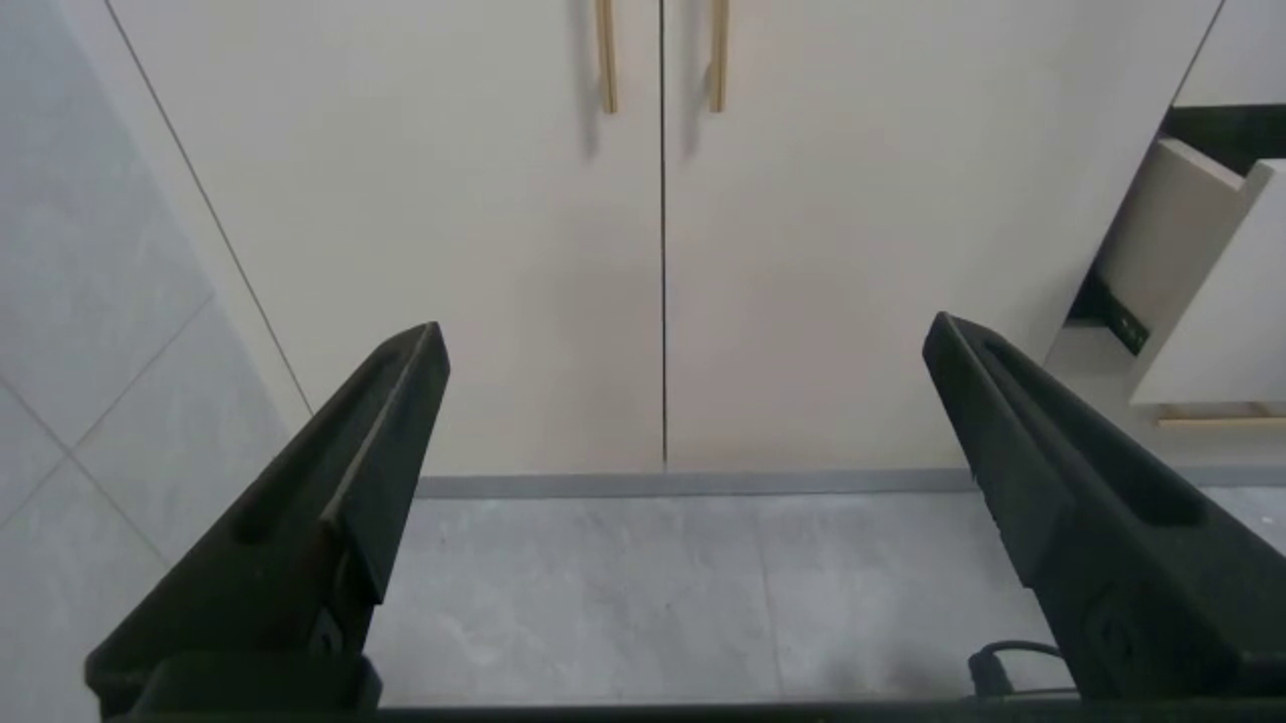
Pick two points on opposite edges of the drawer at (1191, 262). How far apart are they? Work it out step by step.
Physical size ≈ 24.9 cm
Endpoints: (1191, 111), (1191, 402)
Size in pixels = 402 - 111 = 291 px
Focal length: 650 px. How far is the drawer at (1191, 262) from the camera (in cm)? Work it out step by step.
Depth = focal length · physical size / size in pixels = 650 · 24.9 / 291 = 55.6 cm
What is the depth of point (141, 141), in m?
0.518
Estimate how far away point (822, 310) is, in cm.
64.7
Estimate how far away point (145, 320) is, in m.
0.533
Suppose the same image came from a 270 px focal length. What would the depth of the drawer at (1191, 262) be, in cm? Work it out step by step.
Depth = focal length · physical size / size in pixels = 270 · 24.9 / 291 = 23.1 cm
